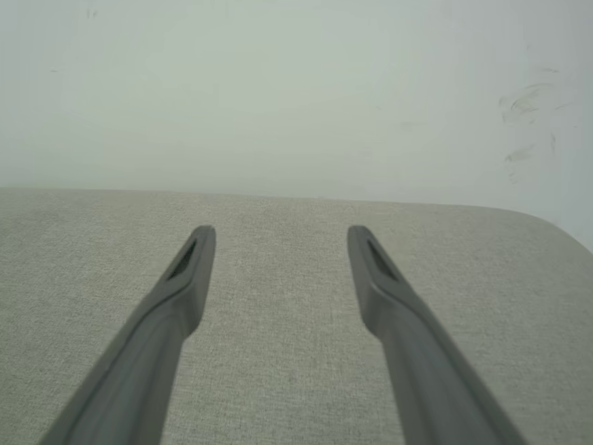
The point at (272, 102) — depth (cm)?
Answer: 58.6 cm
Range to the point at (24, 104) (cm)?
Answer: 60.9 cm
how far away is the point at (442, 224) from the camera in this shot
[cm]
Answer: 43.1 cm
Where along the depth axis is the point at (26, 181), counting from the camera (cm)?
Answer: 69.7 cm
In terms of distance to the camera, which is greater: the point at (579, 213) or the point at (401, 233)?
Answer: the point at (579, 213)
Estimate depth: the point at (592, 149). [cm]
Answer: 59.7 cm
